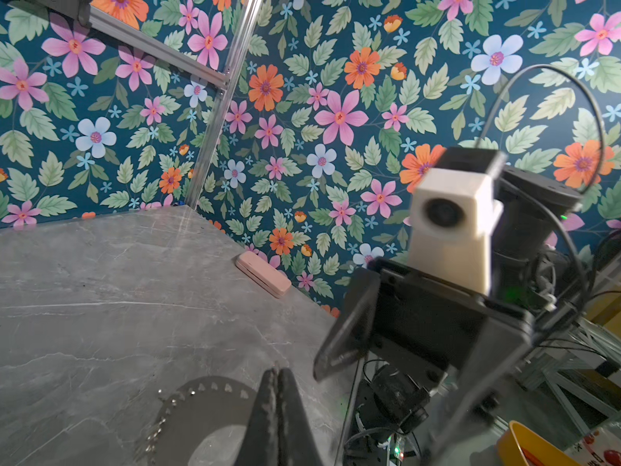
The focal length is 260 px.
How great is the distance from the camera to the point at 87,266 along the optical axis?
466mm

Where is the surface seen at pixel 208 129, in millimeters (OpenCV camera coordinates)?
(-342, -322, 834)

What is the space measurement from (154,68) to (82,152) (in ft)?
0.817

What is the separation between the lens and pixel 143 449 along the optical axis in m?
0.302

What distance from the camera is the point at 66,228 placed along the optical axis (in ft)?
1.690

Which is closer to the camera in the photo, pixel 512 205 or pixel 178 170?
pixel 512 205

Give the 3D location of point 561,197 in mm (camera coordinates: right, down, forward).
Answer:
(174, -23, 206)

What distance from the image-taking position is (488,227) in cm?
16.1

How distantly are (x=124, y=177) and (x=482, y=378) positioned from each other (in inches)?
31.43

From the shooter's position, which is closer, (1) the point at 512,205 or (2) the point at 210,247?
(1) the point at 512,205

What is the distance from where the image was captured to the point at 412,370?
199 millimetres

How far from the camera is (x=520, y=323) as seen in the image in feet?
0.539

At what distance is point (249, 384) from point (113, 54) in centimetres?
67.1

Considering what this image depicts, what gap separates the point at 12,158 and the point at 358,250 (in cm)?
79.7

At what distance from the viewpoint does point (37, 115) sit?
16.88 inches

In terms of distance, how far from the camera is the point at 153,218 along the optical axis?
70.7 centimetres

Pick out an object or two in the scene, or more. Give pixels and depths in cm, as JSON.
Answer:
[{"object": "pink case", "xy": [262, 274], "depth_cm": 70.5}]

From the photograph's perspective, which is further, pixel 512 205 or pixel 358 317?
pixel 512 205
